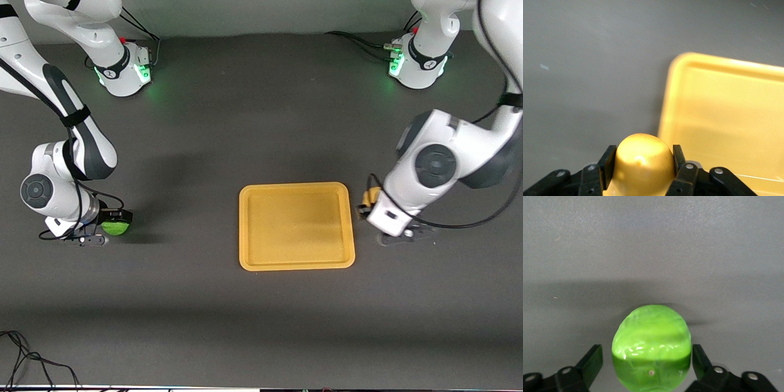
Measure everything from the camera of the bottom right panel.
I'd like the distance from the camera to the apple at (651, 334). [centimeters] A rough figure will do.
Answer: Approximately 12 centimeters.
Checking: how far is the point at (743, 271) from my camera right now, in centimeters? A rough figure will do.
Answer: Somewhere near 16 centimeters.
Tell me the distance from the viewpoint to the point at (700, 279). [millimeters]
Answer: Depth: 160 millimeters.
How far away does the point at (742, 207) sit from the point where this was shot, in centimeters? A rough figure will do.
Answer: Roughly 14 centimeters.
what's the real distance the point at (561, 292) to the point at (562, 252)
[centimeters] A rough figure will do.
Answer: 4 centimeters
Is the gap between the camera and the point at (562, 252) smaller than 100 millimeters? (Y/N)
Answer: N
